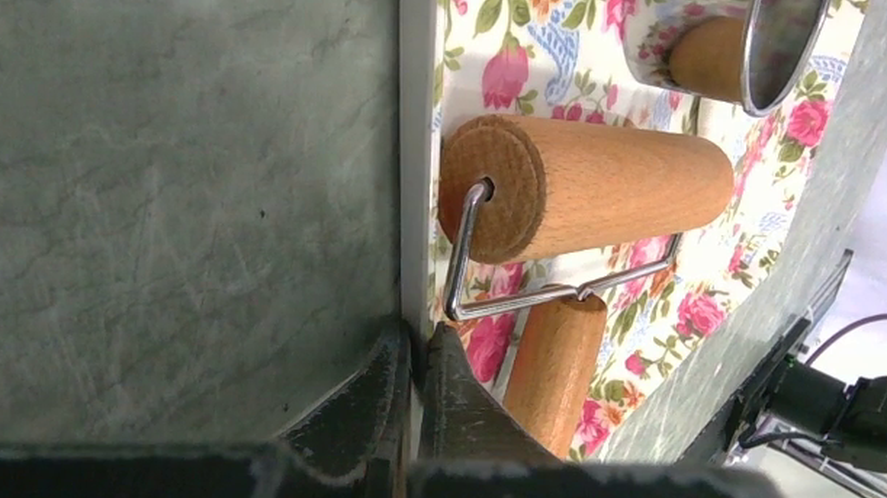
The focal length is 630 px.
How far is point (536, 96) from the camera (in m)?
0.145
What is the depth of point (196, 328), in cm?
11.1
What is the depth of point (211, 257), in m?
0.107
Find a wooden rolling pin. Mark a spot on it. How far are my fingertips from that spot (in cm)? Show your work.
Where the fingertips would meet: at (428, 336), depth ≈ 14.9 cm
Wooden rolling pin: at (598, 185), depth ≈ 12.5 cm
Ahead = object depth - fingertip depth = 12.5 - 14.9 = -2.4 cm
Right of the fingertips ≈ 3.5 cm
Down from the fingertips ≈ -3.3 cm
Straight-line distance = √(ahead² + right² + down²) = √((-2.4)² + 3.5² + (-3.3)²) = 5.4 cm
